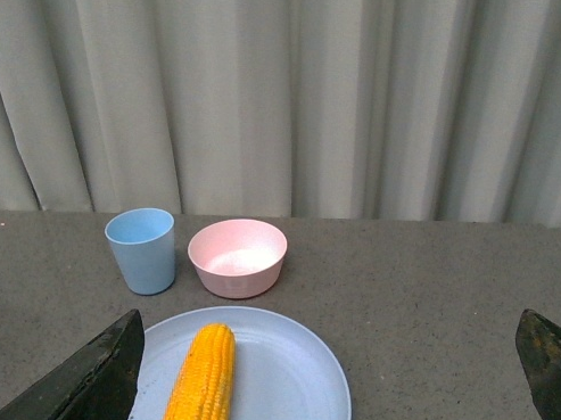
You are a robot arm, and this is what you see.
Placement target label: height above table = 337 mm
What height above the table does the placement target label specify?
337 mm
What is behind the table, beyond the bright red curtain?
The curtain behind the table is grey rather than bright red, and nothing can be seen beyond it.
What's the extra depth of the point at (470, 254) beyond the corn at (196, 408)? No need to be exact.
approximately 27 cm
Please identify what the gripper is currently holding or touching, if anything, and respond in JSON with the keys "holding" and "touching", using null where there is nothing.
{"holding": null, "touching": null}
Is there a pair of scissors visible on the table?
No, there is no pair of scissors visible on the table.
